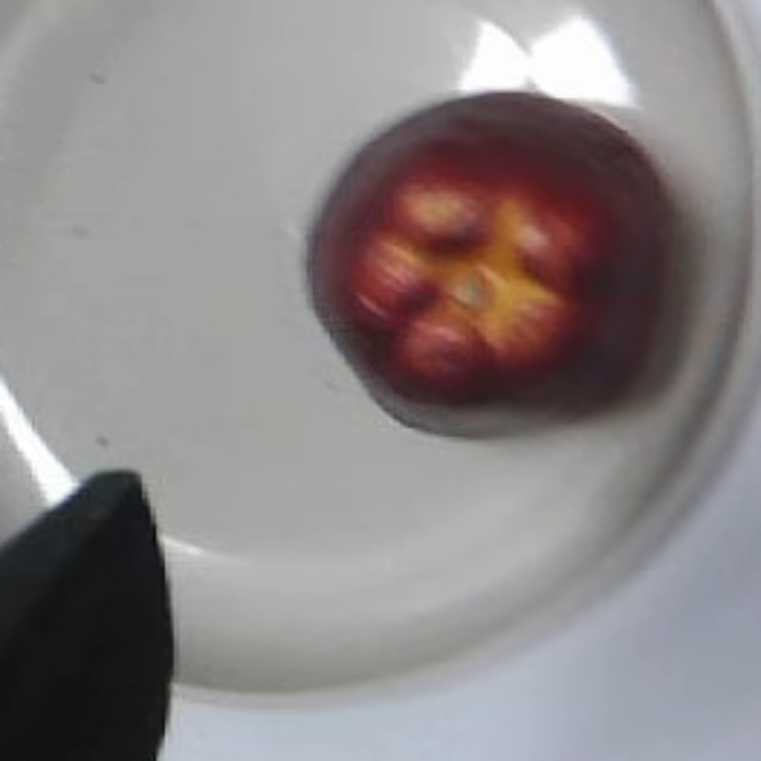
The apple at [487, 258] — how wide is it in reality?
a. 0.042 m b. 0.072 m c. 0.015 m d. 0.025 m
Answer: b
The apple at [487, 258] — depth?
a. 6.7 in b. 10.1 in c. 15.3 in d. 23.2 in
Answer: b
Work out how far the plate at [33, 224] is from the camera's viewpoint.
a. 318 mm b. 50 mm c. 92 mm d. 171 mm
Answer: a
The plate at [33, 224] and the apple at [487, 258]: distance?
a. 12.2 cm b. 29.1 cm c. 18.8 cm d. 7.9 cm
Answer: a
